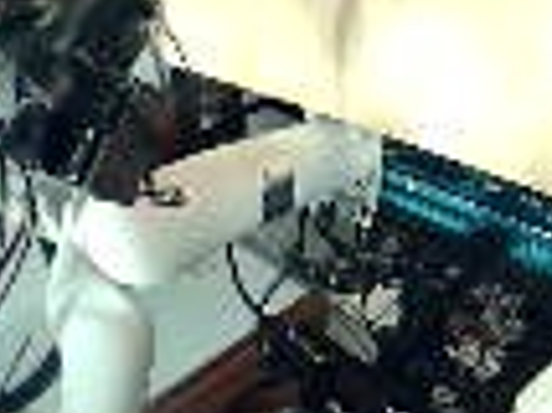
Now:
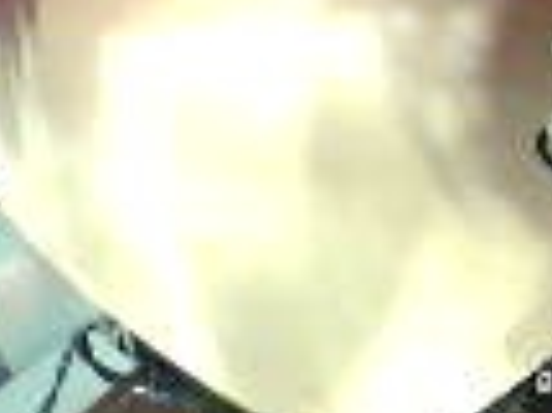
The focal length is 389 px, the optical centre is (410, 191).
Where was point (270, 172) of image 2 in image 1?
out of view
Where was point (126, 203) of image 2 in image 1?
[478, 39]
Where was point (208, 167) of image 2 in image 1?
out of view
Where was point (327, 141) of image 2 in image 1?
out of view
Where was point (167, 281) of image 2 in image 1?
[498, 85]
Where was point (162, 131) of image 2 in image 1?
out of view
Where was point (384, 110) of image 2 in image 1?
out of view
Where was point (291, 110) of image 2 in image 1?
out of view
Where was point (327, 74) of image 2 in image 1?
out of view
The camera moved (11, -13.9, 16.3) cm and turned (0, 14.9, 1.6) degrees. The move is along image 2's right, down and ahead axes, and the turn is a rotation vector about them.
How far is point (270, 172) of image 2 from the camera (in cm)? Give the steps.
Match in image 1: out of view, so can't triangulate
Depth by eye ~ 12.6 cm
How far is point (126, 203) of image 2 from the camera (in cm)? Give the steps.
Match in image 1: (478, 39)
Lens distortion: too large to triangulate
Depth by eye ~ 16.5 cm
